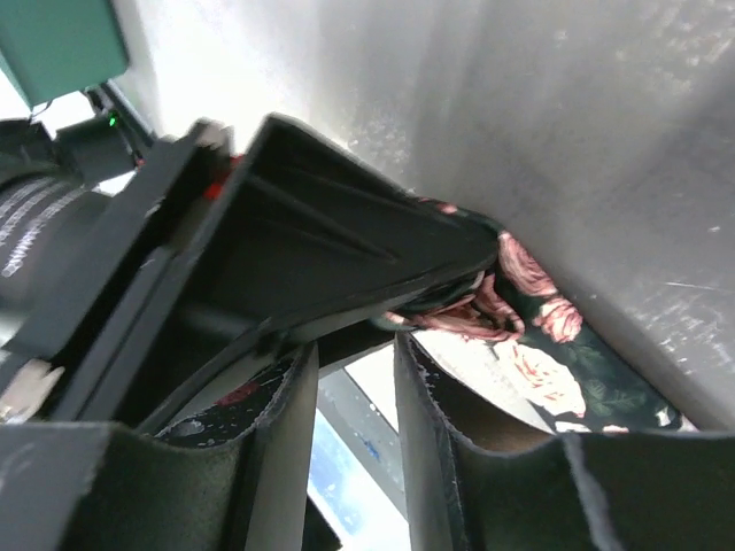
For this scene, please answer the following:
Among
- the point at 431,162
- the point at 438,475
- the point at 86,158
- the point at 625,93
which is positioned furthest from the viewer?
the point at 86,158

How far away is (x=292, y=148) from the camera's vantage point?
135mm

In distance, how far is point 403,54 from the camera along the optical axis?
0.459ft

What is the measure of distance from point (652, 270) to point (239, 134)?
0.233 meters

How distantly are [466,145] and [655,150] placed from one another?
54 mm

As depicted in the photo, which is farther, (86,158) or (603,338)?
(86,158)

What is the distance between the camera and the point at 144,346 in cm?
8.9

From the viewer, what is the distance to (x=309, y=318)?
11.2cm

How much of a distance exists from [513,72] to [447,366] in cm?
13.9

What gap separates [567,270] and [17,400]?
5.32 inches

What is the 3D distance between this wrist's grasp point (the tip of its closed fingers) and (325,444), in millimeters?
375

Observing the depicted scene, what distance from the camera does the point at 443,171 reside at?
0.498ft

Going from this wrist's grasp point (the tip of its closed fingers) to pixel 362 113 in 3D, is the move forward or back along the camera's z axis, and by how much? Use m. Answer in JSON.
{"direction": "forward", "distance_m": 0.021}

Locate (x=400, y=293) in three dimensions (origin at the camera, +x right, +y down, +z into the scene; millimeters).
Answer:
(9, 4, 125)

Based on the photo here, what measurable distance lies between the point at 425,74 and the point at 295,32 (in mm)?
70

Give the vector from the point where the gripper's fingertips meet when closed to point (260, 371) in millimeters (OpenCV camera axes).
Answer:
(-23, 3, -37)

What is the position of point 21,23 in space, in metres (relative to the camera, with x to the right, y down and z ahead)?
(-0.231, -0.171, 0.298)

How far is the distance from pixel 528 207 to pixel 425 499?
88 millimetres

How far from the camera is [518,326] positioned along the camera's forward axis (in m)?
0.149

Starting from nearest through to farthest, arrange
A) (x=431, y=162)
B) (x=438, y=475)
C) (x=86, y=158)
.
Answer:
(x=438, y=475) → (x=431, y=162) → (x=86, y=158)

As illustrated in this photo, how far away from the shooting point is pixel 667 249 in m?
0.106

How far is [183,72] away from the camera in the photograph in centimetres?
29.2

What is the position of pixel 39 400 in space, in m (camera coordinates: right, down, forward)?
(-0.060, 0.022, 0.081)

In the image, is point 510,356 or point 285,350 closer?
point 285,350

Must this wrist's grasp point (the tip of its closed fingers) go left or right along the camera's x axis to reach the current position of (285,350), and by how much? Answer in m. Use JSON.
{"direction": "left", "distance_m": 0.018}

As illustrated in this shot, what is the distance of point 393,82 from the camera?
0.149m
